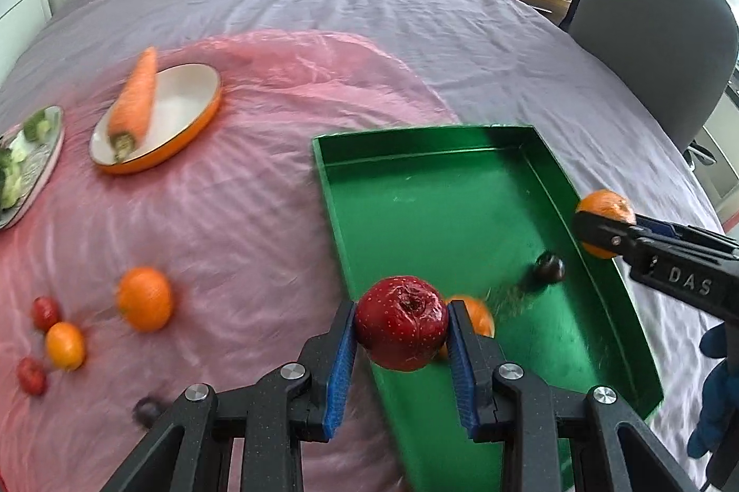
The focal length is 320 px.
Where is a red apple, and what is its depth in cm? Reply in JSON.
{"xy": [401, 328], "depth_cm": 9.7}
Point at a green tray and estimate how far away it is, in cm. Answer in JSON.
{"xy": [429, 209], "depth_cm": 26.0}
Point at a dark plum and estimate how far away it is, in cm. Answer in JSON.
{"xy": [549, 267], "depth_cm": 23.0}
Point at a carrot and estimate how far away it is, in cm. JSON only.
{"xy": [134, 103], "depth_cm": 22.3}
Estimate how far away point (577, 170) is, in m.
0.321
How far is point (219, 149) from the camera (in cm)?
25.4
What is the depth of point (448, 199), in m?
0.269
